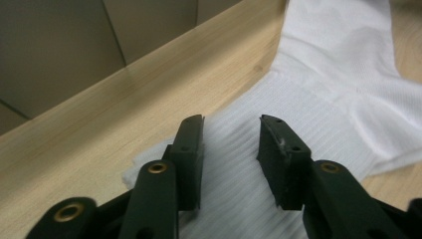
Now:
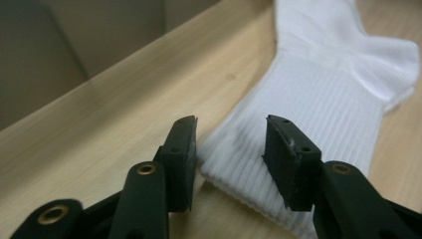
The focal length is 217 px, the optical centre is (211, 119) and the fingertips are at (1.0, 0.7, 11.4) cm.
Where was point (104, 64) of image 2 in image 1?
[141, 51]
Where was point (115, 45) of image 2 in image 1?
[153, 33]
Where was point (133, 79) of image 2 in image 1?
[167, 66]
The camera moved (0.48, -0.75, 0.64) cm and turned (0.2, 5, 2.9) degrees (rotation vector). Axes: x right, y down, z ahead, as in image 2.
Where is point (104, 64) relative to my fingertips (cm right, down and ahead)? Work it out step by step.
In image 1: (141, 51)
Lens distortion: small, but the point shifts too little to triangulate reliably
Estimated depth ≈ 12.6 cm
Right of the camera = (x − centre x) × depth / focal length = (104 − 211) × 12.6 / 217 = -6.2 cm
Down from the camera = (y − centre y) × depth / focal length = (64 − 119) × 12.6 / 217 = -3.2 cm
Offset = (right, down, depth) − fingertips = (-6.2, -3.2, 12.6) − (1.0, 0.7, 11.4) = (-7.2, -3.9, 1.2) cm
If I closed now, would that point be between the fingertips? no
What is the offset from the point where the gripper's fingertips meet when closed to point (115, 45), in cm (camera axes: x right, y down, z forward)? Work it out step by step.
In image 1: (153, 33)
Lens distortion: small
With the camera's turn undone = (153, 33) rotated by (-0.2, -5, -2.9) degrees = (128, 35)
Parallax in x = 128 − 115 = 13 px
Pixels from centre = 128 − 211 = -83 px
Depth = (focal length × move right − pixels from centre × move ahead) / parallax = (217 × 0.48 − (-83) × 0.64) / 13 = (104.16 − (-53.12)) / 13 = 157.28 / 13 = 12.1 cm
Right of the camera = (x − centre x) × depth / focal length = (115 − 211) × 12.1 / 217 = -5.4 cm
Down from the camera = (y − centre y) × depth / focal length = (45 − 119) × 12.1 / 217 = -4.1 cm
Offset = (right, down, depth) − fingertips = (-5.4, -4.1, 12.1) − (1.0, 0.7, 11.4) = (-6.4, -4.8, 0.7) cm
If I closed now, would that point be between the fingertips? no
